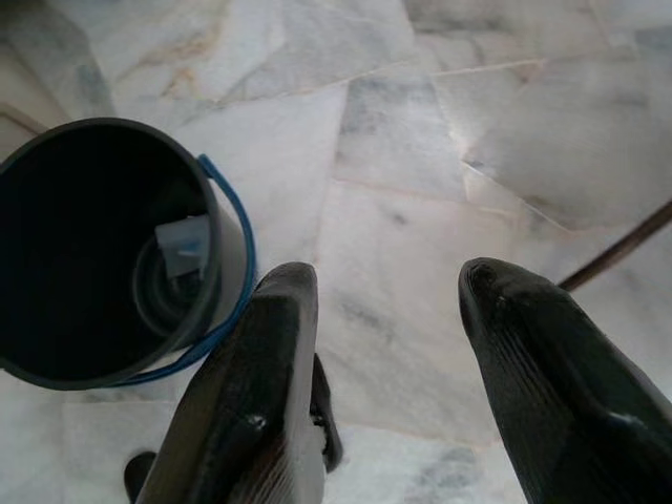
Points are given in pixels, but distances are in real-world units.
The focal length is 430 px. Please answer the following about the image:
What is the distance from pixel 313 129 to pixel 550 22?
484 mm

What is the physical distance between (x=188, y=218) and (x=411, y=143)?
400mm

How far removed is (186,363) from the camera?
1.790 ft

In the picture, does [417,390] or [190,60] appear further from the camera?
[190,60]

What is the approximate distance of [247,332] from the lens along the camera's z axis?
0.062 metres

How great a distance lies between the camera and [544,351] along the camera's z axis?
2.40 inches

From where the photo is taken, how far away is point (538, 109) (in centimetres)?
74.5

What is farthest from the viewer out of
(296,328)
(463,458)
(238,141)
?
(238,141)

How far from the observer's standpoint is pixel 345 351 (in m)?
0.675

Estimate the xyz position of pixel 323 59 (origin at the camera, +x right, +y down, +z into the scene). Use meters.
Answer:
(-0.017, -0.338, 0.772)

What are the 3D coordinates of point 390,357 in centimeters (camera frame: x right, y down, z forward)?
(8.9, 17.7, 67.1)

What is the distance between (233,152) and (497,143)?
46.0 cm

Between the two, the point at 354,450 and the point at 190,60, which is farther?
the point at 190,60

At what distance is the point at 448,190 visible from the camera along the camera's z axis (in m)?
0.720

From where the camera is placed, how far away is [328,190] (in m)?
0.727

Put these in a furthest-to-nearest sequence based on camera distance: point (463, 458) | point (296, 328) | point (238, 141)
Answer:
point (238, 141), point (463, 458), point (296, 328)

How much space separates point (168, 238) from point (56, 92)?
41.7 cm

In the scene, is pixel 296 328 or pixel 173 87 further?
pixel 173 87

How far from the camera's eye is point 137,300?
68.8 centimetres

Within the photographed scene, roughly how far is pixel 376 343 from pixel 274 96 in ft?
1.534

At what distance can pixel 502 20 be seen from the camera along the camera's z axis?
776 millimetres

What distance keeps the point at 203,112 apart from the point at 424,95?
39.9 centimetres

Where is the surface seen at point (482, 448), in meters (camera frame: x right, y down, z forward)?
(0.227, 0.309, 0.642)
